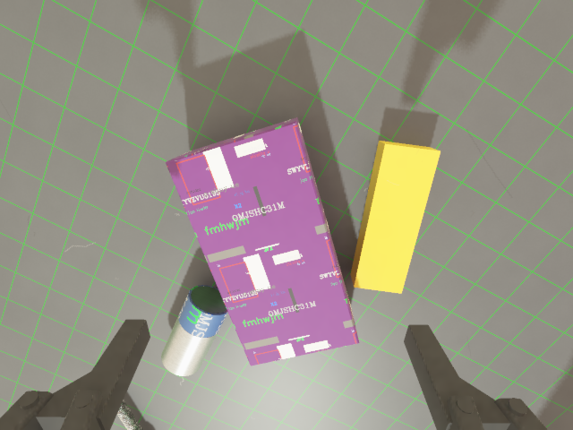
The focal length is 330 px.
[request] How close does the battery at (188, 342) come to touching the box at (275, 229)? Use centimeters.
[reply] 0.7
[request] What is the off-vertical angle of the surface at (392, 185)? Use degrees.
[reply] 90
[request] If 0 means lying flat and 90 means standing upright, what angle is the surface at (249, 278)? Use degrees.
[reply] 0
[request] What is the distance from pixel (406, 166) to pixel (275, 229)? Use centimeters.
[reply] 7.2
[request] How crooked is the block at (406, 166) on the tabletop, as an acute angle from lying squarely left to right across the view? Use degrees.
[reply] 83
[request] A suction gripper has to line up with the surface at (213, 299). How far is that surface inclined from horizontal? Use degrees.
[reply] 90
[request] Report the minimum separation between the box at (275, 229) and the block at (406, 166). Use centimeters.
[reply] 0.5
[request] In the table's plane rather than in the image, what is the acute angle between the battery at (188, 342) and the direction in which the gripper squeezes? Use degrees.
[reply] 66
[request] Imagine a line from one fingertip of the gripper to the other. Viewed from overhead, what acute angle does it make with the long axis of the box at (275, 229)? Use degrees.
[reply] 71
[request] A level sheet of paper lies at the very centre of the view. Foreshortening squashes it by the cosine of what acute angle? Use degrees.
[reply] 19
